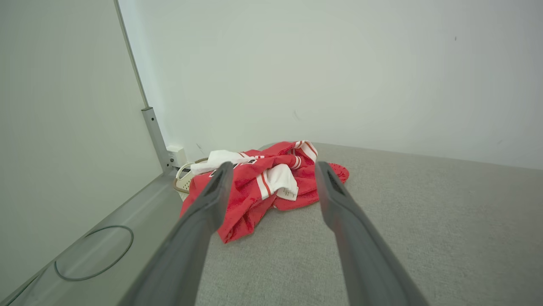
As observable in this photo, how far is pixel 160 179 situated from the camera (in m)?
1.022

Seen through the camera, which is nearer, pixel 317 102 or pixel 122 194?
pixel 317 102

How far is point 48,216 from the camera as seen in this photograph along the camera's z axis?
58.2 cm

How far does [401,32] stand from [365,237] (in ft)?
1.979

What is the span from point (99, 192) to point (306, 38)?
0.855 m

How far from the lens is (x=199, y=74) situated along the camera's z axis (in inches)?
30.00

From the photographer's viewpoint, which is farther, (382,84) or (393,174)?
(382,84)

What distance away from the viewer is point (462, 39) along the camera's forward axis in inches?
17.89

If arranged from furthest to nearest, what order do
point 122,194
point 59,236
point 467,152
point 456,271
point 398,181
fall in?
point 122,194
point 59,236
point 467,152
point 398,181
point 456,271

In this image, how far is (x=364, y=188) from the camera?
33.6 centimetres

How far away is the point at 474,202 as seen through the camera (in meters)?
0.289

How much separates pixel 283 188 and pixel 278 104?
44.5cm

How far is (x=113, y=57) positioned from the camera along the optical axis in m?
0.691

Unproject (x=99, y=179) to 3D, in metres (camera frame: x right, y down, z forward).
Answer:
(-0.597, 0.113, 0.710)

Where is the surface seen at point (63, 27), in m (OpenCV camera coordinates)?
(-0.579, -0.336, 0.545)

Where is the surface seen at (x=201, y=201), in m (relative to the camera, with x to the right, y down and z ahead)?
(-0.027, 0.021, 0.080)

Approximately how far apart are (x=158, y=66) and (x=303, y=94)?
59.5 cm

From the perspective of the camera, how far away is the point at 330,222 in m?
0.086

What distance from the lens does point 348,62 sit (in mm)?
568

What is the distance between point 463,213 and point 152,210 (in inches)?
43.62

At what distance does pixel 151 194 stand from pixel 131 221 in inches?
5.61

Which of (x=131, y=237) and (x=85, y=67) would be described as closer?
(x=85, y=67)

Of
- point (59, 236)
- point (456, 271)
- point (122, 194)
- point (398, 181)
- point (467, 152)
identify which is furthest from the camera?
point (122, 194)
